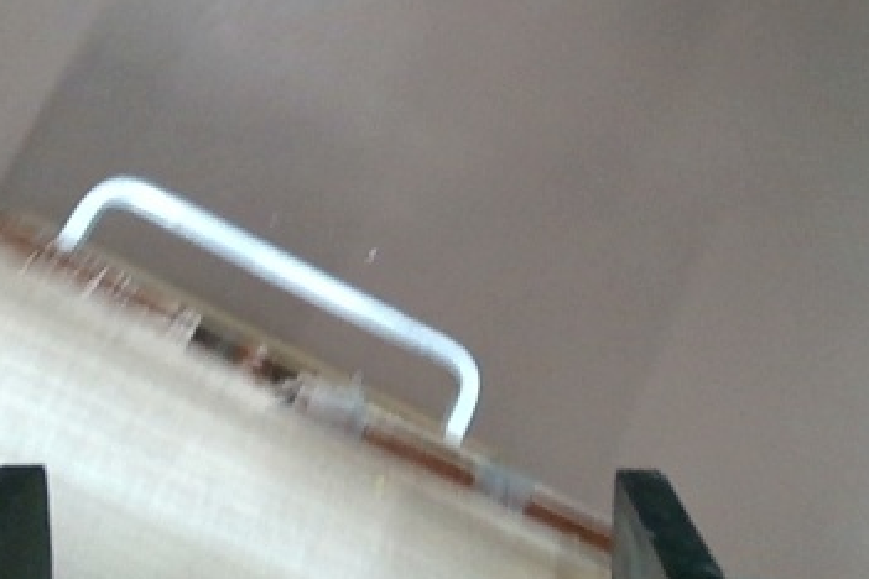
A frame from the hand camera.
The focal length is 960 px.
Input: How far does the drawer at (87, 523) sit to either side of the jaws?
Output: 10.4 cm left
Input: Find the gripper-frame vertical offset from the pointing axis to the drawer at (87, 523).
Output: 9.1 cm down
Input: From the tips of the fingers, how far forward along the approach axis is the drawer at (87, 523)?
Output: about 18.7 cm
